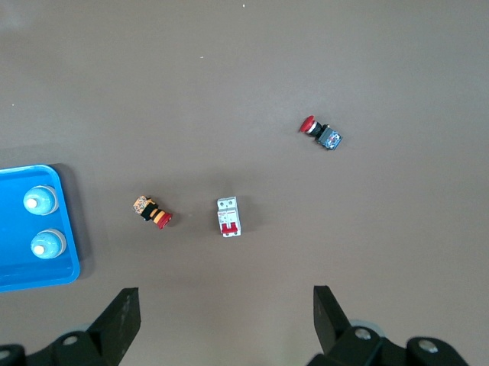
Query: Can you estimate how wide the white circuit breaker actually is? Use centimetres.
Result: About 3.9 cm, judging by the image.
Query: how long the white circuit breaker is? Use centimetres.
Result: Around 7.6 cm long.
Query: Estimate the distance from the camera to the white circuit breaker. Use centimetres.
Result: Roughly 57.5 cm.
